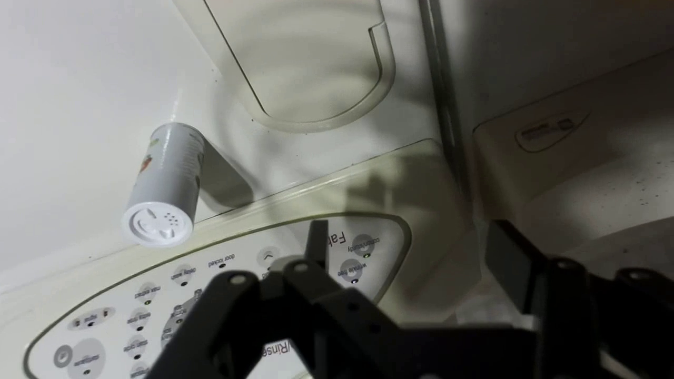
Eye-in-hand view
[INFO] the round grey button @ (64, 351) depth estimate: 33.0 cm.
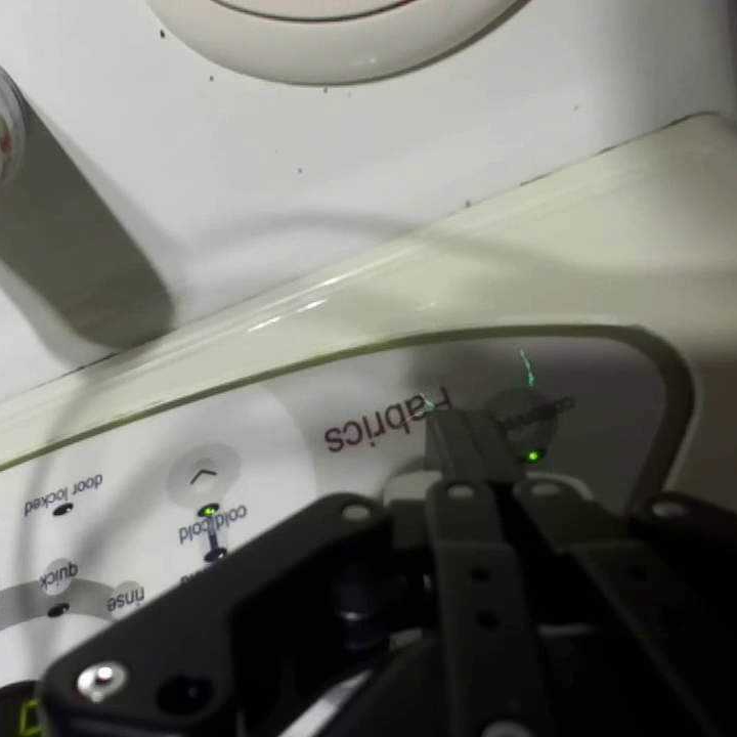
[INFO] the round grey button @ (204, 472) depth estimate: 19.5 cm.
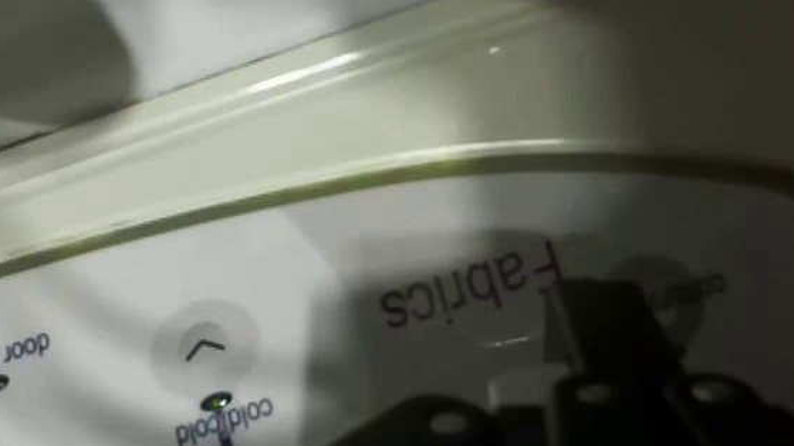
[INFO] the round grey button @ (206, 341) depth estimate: 19.2 cm.
